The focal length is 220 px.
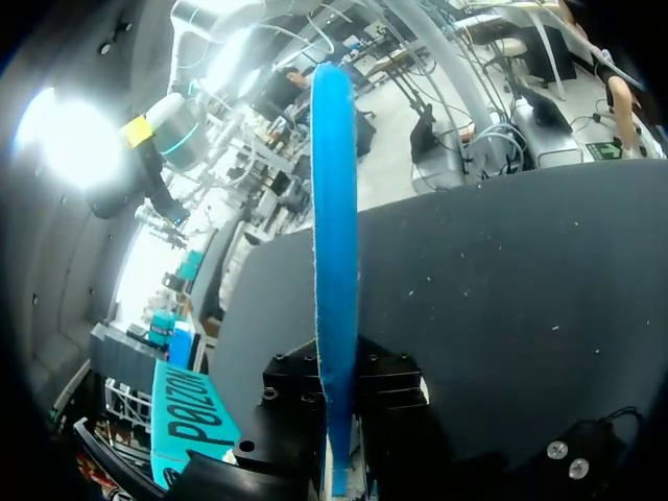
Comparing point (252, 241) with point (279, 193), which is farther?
point (279, 193)

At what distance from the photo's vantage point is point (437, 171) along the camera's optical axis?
792 mm

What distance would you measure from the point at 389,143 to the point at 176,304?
17.945 feet

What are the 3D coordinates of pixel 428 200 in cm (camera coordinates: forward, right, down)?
(20.9, 9.0, -5.8)

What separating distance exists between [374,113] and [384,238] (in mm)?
2856

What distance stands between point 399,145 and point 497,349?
1880 millimetres

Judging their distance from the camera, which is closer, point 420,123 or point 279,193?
point 420,123

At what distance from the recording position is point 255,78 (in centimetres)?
409.4

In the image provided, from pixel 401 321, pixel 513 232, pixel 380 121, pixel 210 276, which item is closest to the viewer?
pixel 513 232

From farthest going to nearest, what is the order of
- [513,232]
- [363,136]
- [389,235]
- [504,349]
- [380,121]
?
[380,121] → [363,136] → [389,235] → [513,232] → [504,349]

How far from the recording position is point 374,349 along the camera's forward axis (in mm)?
93

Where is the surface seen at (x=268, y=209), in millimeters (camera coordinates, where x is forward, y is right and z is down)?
(2945, -1010, -678)

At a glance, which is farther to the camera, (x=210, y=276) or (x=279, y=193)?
(x=279, y=193)

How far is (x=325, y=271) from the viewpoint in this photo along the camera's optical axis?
6.2 centimetres

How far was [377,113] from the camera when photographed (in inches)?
91.23

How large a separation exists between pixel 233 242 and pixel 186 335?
0.643 meters

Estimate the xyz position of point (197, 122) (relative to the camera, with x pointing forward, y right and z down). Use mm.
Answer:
(303, -279, -263)

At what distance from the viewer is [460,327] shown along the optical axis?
0.134 metres

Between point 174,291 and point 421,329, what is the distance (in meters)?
5.657

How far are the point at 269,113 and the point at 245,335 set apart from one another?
2.148 metres

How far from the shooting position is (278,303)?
13.39 inches

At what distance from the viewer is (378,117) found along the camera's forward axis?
7.312 ft

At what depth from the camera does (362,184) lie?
69.49 inches
